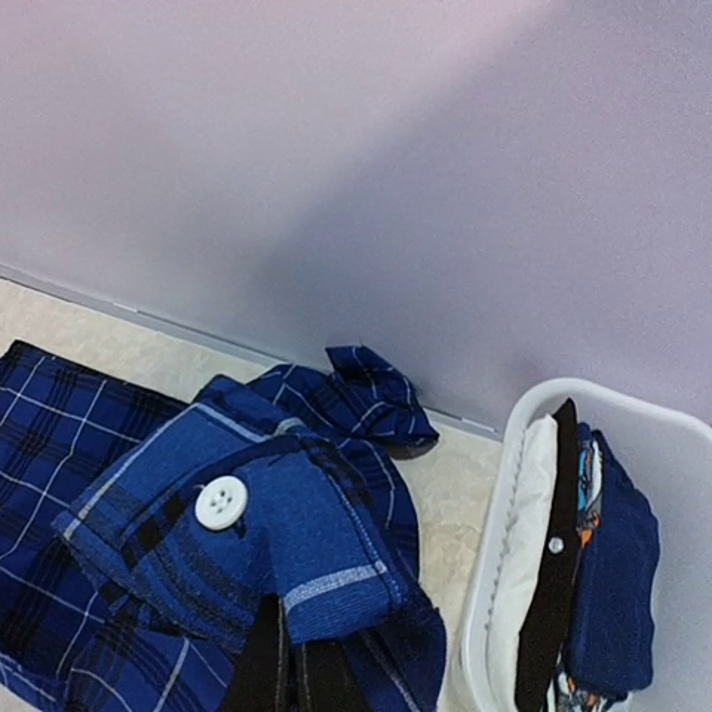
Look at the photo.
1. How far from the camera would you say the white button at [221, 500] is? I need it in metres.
0.107 metres
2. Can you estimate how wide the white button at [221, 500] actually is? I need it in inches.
0.5 inches
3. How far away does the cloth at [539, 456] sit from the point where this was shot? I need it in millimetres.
376 millimetres
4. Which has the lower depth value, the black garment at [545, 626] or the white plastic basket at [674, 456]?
the black garment
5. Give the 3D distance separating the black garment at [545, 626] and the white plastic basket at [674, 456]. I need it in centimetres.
28.2 centimetres
